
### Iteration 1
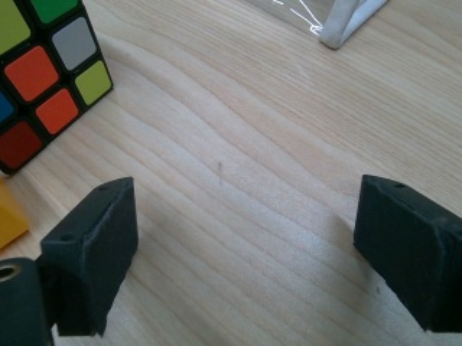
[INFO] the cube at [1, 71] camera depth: 4 inches

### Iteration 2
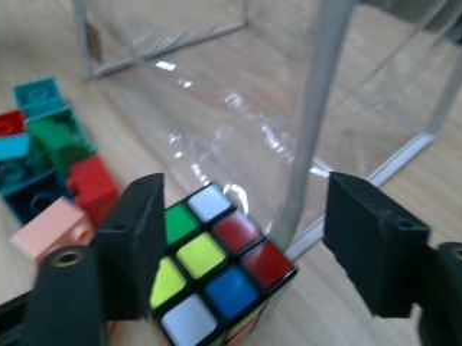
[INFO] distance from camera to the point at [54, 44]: 13 inches

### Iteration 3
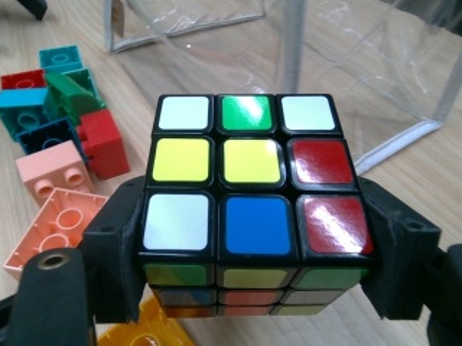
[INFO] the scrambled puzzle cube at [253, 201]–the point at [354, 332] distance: 5 inches

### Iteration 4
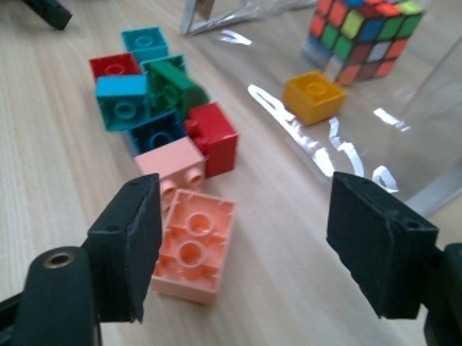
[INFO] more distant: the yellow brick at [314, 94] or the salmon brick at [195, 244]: the yellow brick
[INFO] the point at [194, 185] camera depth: 7 inches
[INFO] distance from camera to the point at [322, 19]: 10 inches
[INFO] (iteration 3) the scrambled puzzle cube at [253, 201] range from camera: 3 inches
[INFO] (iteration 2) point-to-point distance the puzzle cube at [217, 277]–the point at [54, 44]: 13 inches
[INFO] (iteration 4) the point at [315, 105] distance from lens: 9 inches
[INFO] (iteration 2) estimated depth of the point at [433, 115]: 10 inches
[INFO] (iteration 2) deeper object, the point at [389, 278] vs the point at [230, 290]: the point at [230, 290]
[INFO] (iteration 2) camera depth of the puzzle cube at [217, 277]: 5 inches
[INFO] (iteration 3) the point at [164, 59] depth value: 12 inches
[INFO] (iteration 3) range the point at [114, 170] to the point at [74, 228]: 2 inches
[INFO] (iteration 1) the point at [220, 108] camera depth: 5 inches
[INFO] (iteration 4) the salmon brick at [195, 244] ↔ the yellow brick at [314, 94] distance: 6 inches
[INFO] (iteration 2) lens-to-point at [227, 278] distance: 5 inches
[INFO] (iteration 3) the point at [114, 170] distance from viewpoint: 8 inches
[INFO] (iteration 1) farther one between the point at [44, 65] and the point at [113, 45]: the point at [113, 45]
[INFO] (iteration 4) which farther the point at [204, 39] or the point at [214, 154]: the point at [204, 39]
